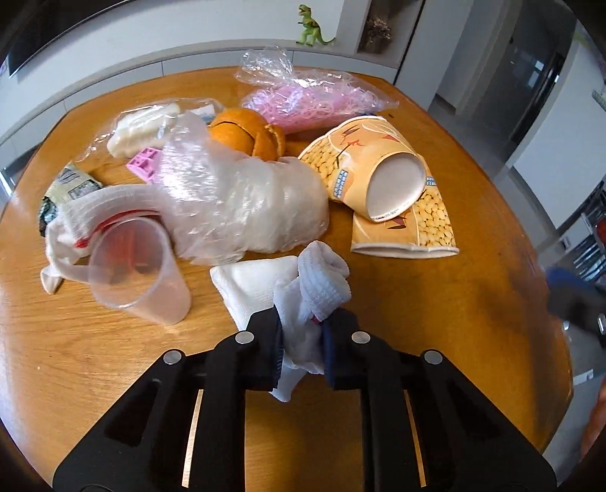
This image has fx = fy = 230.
Q: Any idea how far the paper cup located at (x=373, y=168) is from the white cloth located at (x=287, y=289)?
A: 83 mm
Q: please estimate depth for the paper cup located at (x=373, y=168)
A: 127 mm
Q: Tell me how far into the scene the wooden bench located at (x=435, y=302) sits, measured from the camera.
A: 153 mm
Q: From the camera, how far is the white cloth located at (x=287, y=289)?
A: 100 mm
Q: Is the point at (x=216, y=421) less than 80 mm away from where the picture was taken? Write 1 for yes and 0 for no.
A: 1
Q: how much further back is the point at (x=197, y=70) compared to the orange peel located at (x=248, y=134)
A: 194 mm
Q: Depth reading at the point at (x=278, y=405)?
A: 104 mm
